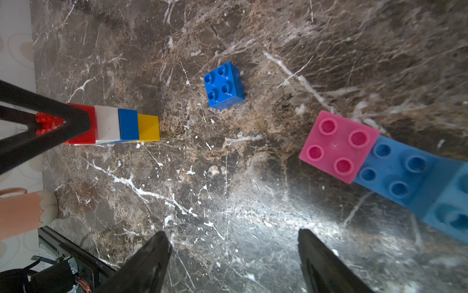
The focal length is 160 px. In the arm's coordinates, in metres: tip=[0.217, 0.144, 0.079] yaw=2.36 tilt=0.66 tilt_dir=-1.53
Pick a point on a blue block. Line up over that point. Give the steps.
Blue block: at (223, 83)
Going straight down, the gripper lands at: (270, 200)
Error right in the picture ≈ -0.038 m
Error up in the picture ≈ 0.102 m
Picture right, in the arm's axes = (cos(yaw), sin(yaw)) = (cos(2.36), sin(2.36)) = (-0.710, 0.704)
Picture up, in the arm's axes = (-sin(yaw), cos(yaw)) = (-0.704, -0.710)
Move = error right * picture right + error up * picture up = -0.038 * (-0.710, 0.704) + 0.102 * (-0.704, -0.710) = (-0.045, -0.099) m
New position = tip + move = (0.217, 0.144) + (-0.045, -0.099) = (0.172, 0.045) m
Length of the move = sqrt((-0.045)^2 + (-0.099)^2) = 0.109 m
Lined up already (within 0.02 m)? 0.109 >= 0.02, so no
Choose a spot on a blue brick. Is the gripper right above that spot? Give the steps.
Blue brick: at (127, 115)
Going straight down, the gripper lands at: (270, 200)
Error right in the picture ≈ -0.143 m
Error up in the picture ≈ 0.078 m
Picture right, in the arm's axes = (cos(yaw), sin(yaw)) = (cos(2.36), sin(2.36)) = (-0.710, 0.704)
Picture up, in the arm's axes = (-sin(yaw), cos(yaw)) = (-0.704, -0.710)
Move = error right * picture right + error up * picture up = -0.143 * (-0.710, 0.704) + 0.078 * (-0.704, -0.710) = (0.047, -0.156) m
New position = tip + move = (0.217, 0.144) + (0.047, -0.156) = (0.264, -0.012) m
Length of the move = sqrt(0.047^2 + (-0.156)^2) = 0.163 m
Lined up (within 0.02 m)? 0.163 >= 0.02, so no
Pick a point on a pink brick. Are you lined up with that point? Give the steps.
Pink brick: at (340, 141)
Going straight down, the gripper lands at: (270, 200)
Error right in the picture ≈ 0.053 m
Error up in the picture ≈ 0.054 m
Picture right, in the arm's axes = (cos(yaw), sin(yaw)) = (cos(2.36), sin(2.36)) = (-0.710, 0.704)
Picture up, in the arm's axes = (-sin(yaw), cos(yaw)) = (-0.704, -0.710)
Move = error right * picture right + error up * picture up = 0.053 * (-0.710, 0.704) + 0.054 * (-0.704, -0.710) = (-0.076, -0.001) m
New position = tip + move = (0.217, 0.144) + (-0.076, -0.001) = (0.141, 0.143) m
Length of the move = sqrt((-0.076)^2 + (-0.001)^2) = 0.076 m
Lined up (within 0.02 m)? 0.076 >= 0.02, so no
